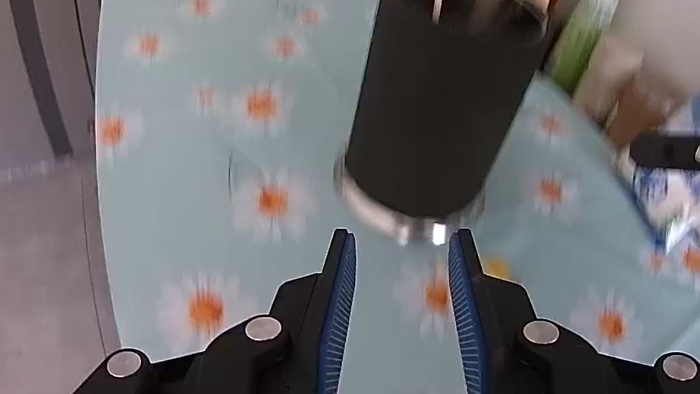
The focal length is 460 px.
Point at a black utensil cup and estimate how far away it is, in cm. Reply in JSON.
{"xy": [441, 87], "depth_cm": 25.1}
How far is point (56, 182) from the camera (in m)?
1.219
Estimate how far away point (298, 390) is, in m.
0.068
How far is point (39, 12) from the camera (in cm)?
92.1
